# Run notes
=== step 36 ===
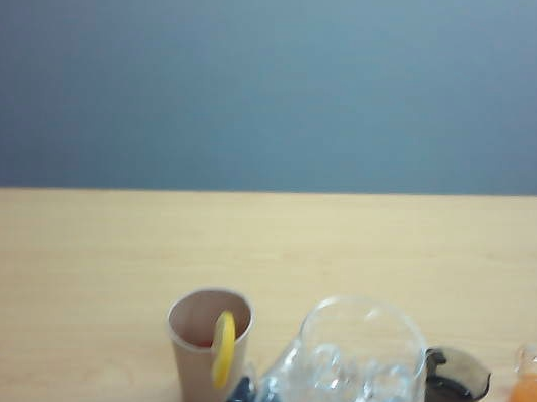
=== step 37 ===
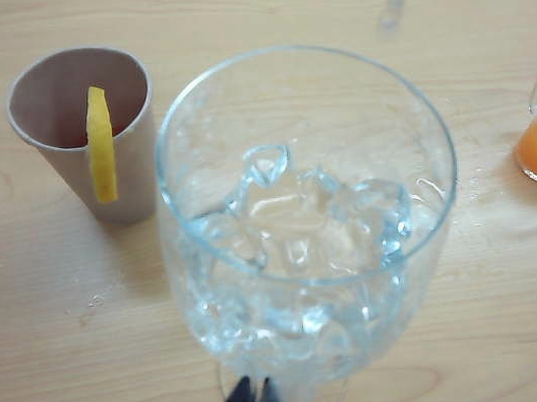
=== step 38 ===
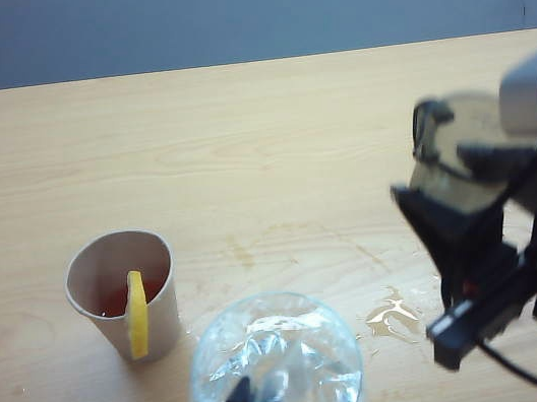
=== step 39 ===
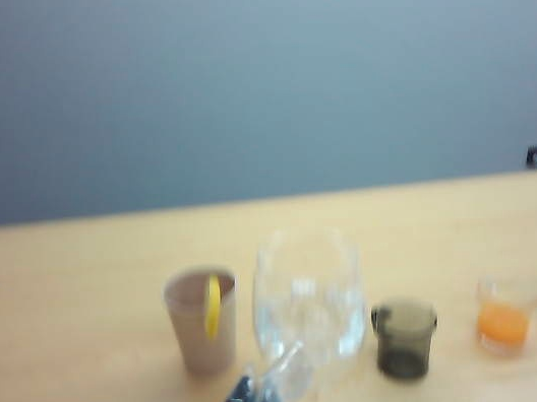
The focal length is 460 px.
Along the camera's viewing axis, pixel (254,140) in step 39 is 170 centimeters out.
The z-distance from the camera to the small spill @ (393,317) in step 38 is 40 centimeters.
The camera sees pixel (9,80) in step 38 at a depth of 153 centimeters.
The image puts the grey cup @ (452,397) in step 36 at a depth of 38 centimeters.
